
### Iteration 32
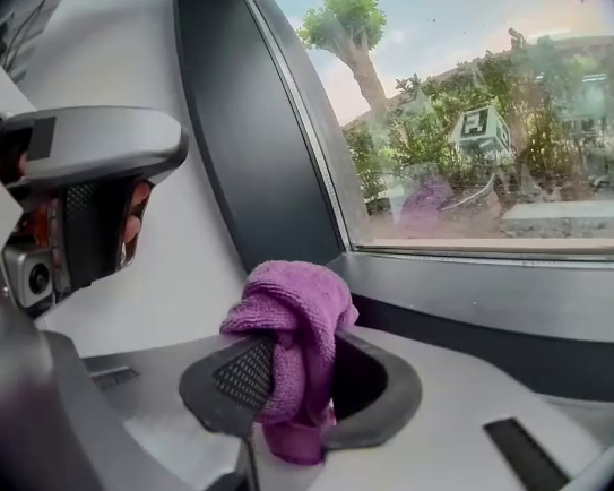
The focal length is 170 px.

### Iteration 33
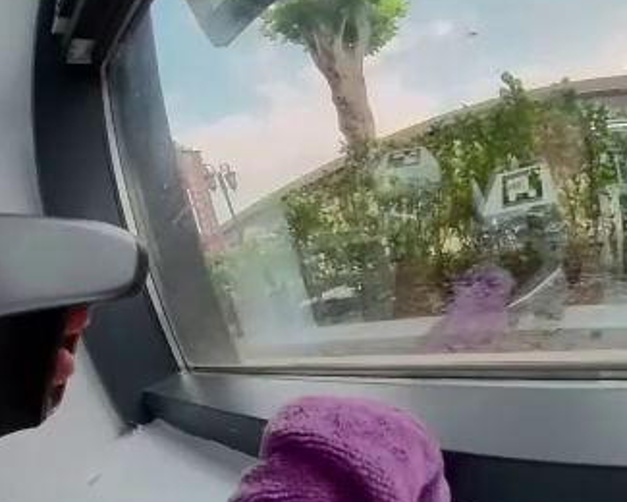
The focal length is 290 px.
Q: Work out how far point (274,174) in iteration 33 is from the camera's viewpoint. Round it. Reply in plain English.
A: About 27 cm from the camera.
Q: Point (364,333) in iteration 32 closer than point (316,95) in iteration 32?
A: yes
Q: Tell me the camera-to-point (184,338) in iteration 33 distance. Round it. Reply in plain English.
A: It's roughly 46 cm from the lens.
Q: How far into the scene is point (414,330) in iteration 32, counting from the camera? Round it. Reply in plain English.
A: Depth: 9 cm.
